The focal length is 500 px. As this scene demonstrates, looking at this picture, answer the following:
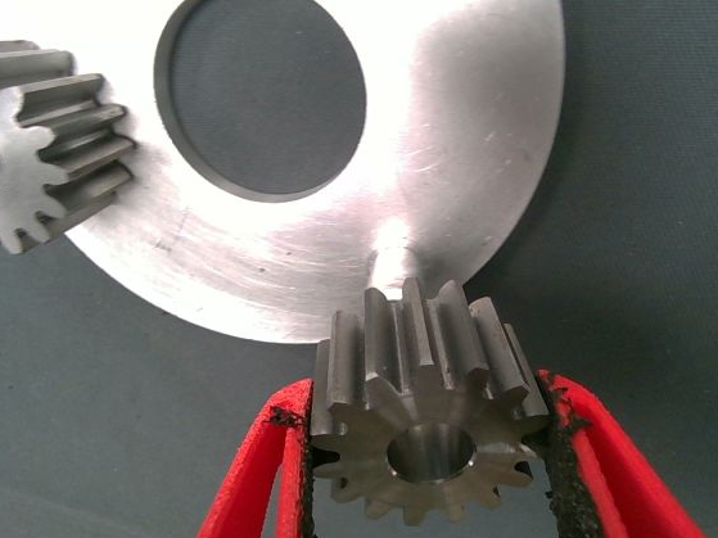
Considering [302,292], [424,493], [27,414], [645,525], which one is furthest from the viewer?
[27,414]

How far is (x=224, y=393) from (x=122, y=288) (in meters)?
0.047

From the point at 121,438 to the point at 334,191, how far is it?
0.130 meters

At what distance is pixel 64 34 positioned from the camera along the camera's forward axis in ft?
0.368

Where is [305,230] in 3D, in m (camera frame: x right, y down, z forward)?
(-0.014, -0.010, 0.129)

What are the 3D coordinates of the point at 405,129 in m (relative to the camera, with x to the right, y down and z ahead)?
(0.011, -0.033, 0.115)

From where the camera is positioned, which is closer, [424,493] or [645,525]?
[645,525]

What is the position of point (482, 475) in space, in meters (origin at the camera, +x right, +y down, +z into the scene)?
(0.022, 0.037, 0.087)

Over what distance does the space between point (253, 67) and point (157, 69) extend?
22 mm

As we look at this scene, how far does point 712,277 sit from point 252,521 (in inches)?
5.22

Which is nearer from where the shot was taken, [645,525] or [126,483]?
[645,525]

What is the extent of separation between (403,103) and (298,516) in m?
0.086

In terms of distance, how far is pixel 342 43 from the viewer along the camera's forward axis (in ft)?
0.370

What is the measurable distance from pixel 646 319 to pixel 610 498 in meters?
0.090

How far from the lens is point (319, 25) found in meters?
0.112

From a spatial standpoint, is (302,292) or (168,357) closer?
(302,292)

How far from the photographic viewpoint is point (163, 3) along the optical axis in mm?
107

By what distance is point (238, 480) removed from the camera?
0.070m

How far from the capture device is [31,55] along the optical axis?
0.338 ft

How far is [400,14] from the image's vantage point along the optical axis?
0.104m

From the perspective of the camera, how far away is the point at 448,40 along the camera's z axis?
0.105 metres

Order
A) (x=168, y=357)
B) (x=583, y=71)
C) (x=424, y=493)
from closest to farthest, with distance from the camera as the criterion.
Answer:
1. (x=424, y=493)
2. (x=583, y=71)
3. (x=168, y=357)

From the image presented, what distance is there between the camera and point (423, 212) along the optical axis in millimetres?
123
